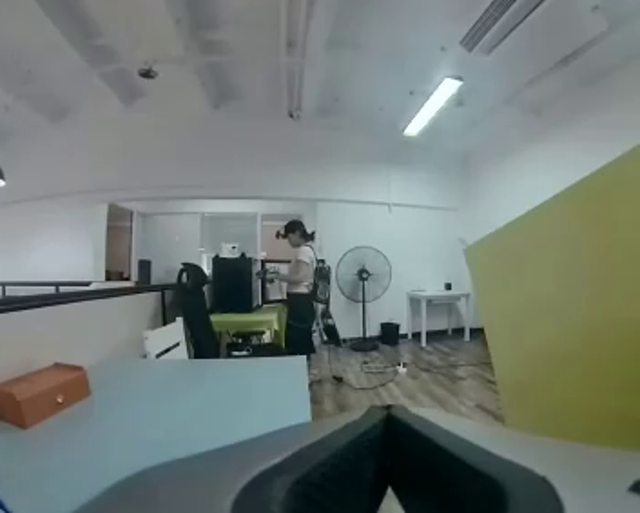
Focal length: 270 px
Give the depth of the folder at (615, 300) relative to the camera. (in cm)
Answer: 14 cm
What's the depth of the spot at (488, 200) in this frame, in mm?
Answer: 3373 mm
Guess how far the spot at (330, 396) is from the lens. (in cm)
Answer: 219 cm
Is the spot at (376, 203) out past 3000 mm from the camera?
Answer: Yes
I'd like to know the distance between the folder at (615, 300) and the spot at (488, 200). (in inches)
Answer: 156 in
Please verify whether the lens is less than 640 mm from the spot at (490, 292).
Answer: Yes
